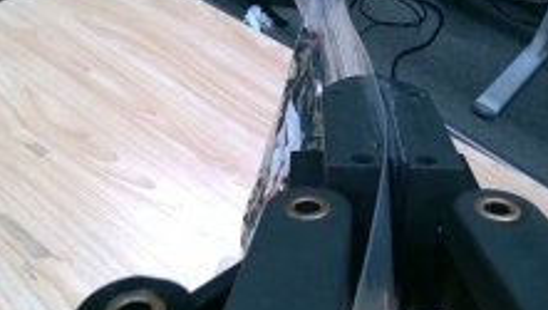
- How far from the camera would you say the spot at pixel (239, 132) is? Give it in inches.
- roughly 21.0 in
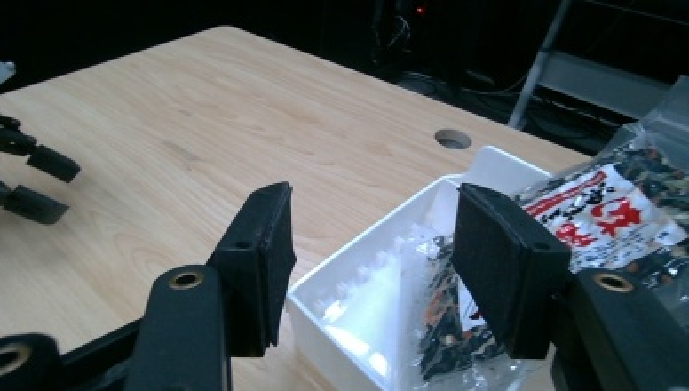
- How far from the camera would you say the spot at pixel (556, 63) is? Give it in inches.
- roughly 59.4 in
